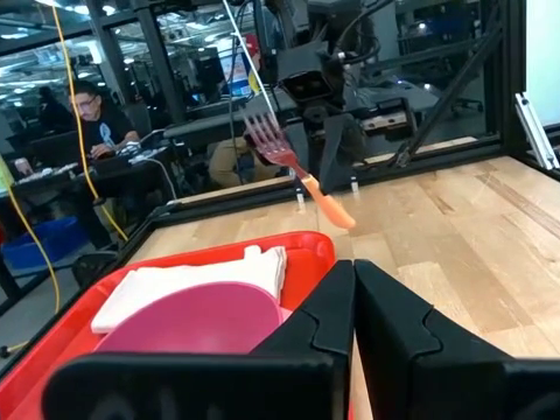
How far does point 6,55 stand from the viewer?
3.565 metres

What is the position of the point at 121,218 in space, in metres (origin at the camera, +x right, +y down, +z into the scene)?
(-1.136, 0.064, 2.803)

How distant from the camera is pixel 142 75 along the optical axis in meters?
3.613

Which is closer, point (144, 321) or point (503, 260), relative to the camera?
point (144, 321)

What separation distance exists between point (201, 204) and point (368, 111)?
539 millimetres

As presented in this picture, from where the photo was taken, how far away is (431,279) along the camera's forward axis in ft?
1.347

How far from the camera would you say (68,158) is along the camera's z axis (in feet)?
7.864

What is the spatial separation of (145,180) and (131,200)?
25.17 inches

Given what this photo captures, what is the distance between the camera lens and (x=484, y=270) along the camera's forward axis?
0.400 metres

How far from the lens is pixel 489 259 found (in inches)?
16.36

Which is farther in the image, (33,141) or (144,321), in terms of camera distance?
(33,141)

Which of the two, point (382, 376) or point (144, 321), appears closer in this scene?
point (382, 376)

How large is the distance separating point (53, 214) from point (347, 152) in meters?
3.638

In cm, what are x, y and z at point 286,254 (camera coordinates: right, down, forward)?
(1.0, 6.2, 52.0)

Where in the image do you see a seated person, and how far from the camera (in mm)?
[93,111], 2669 mm

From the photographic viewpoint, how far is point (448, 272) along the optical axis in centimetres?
41.3

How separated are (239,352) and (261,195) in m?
0.496

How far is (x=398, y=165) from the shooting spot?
72.0 centimetres
